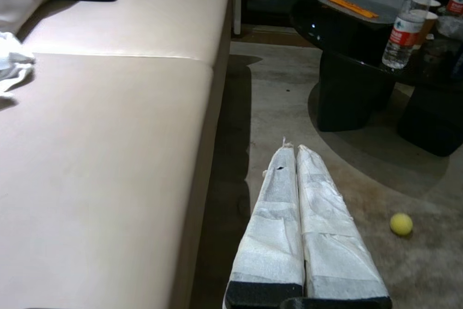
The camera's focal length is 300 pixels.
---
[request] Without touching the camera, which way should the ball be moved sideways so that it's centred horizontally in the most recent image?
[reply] left
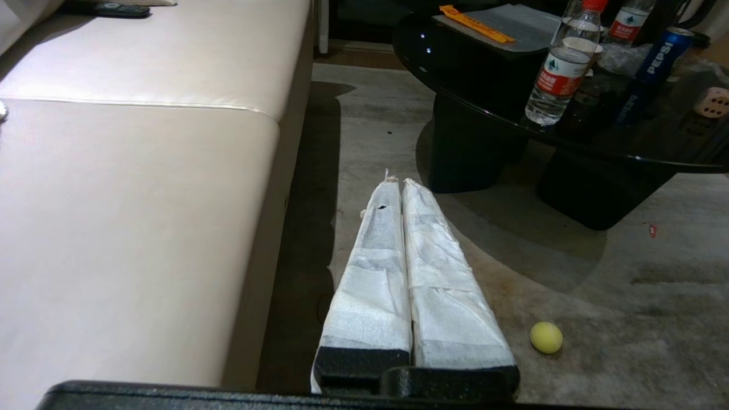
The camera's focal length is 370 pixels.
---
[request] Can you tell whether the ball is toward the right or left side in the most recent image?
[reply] right
